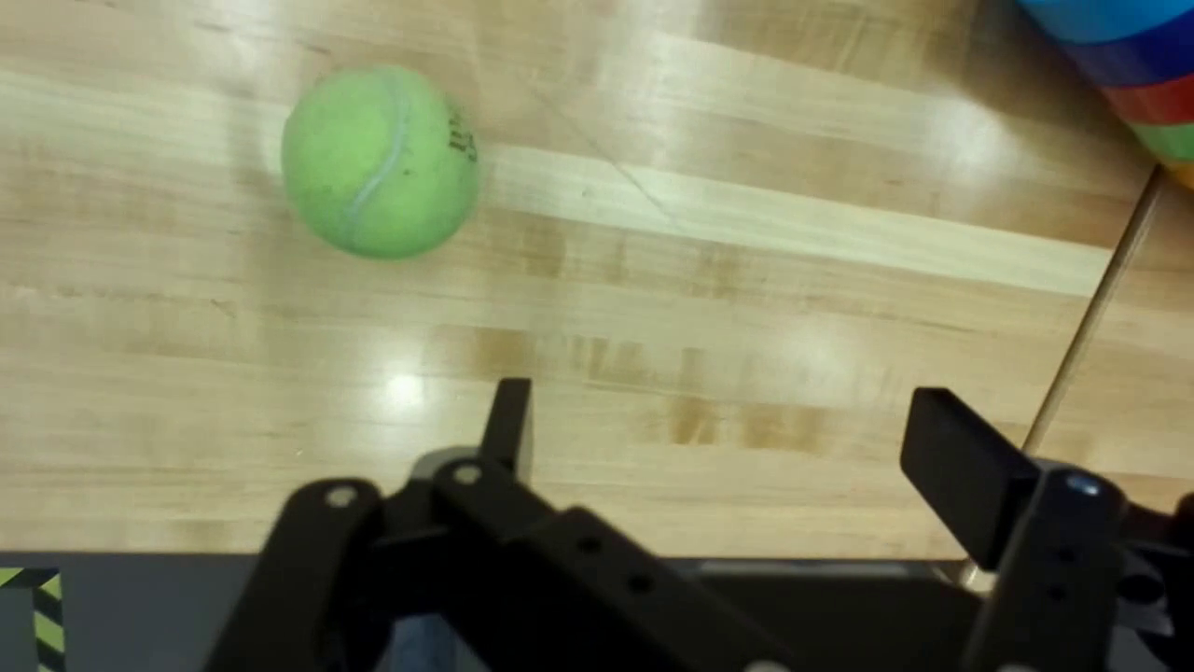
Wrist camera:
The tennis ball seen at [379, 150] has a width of 60 mm.
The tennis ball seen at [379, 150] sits 207 mm from the camera.
